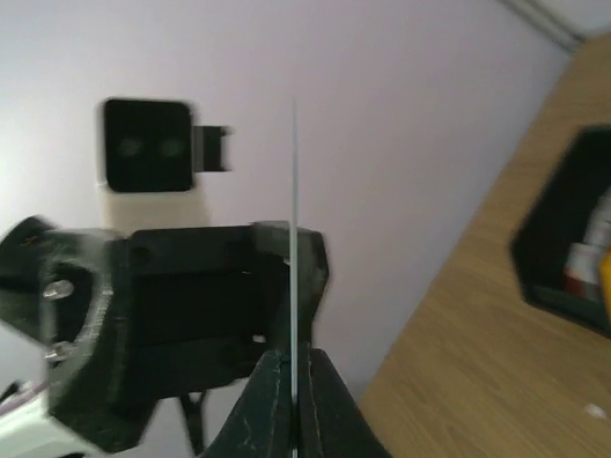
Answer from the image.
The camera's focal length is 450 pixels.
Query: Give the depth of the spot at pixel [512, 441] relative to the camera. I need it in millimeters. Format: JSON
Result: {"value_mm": 429}
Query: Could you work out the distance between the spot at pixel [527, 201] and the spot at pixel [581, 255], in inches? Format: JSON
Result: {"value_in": 6.5}
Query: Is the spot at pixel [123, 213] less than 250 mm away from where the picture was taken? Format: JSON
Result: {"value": true}
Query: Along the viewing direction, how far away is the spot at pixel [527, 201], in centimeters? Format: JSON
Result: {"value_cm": 60.3}
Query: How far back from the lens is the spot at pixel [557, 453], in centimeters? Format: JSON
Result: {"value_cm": 38.4}
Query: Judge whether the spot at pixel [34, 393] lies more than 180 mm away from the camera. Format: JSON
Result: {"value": true}
